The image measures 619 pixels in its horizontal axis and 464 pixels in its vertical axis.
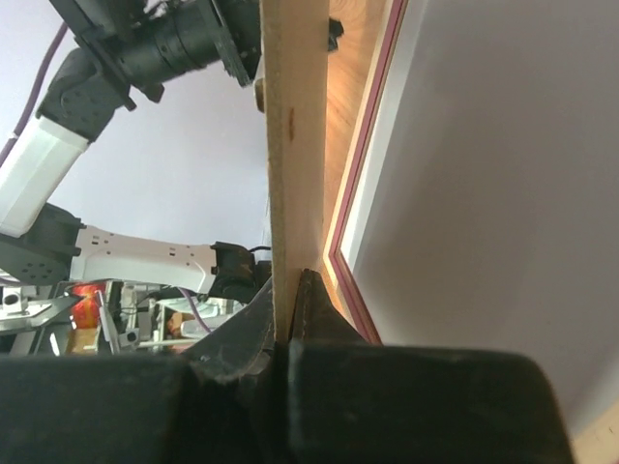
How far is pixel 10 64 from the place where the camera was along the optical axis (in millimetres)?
691

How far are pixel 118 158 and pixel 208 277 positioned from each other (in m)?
0.385

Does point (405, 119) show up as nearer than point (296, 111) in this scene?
No

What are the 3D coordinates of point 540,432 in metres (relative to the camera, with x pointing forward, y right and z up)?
(0.030, 0.017, -0.015)

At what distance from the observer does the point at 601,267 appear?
0.628 feet

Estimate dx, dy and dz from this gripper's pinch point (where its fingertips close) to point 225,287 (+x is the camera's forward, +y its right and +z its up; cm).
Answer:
(49.4, -12.3, -6.9)

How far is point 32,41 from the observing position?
678 mm

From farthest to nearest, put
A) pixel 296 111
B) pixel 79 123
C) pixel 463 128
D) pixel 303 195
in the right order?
pixel 79 123 → pixel 463 128 → pixel 303 195 → pixel 296 111

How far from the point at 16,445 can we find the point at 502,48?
0.958ft

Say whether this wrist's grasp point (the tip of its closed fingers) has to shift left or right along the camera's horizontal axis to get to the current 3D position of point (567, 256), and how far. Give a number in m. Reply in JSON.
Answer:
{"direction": "right", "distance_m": 0.137}

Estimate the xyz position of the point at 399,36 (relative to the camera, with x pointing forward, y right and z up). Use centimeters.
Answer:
(37.5, 8.2, 17.8)

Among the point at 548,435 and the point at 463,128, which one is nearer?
the point at 548,435

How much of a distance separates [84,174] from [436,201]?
0.769 m

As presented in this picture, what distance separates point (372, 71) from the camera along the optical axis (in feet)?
1.396

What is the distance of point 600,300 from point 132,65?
1.312 ft

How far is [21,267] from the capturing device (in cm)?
50.9

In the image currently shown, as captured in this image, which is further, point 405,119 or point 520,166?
point 405,119

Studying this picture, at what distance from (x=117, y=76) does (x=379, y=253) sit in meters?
0.303

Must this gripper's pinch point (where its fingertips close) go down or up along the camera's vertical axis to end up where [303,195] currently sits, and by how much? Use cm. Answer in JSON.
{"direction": "up", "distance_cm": 2.8}

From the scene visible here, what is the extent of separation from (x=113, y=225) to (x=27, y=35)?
15.88 inches

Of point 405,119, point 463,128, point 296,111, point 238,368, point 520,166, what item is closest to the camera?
point 238,368

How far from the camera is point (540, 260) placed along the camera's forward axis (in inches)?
8.83

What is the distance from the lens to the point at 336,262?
20.51 inches

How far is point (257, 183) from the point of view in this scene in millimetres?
944

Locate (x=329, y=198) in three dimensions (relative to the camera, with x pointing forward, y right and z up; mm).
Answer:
(559, 27, 45)

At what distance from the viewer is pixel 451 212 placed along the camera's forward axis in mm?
302

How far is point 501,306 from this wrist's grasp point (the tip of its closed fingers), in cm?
16.4
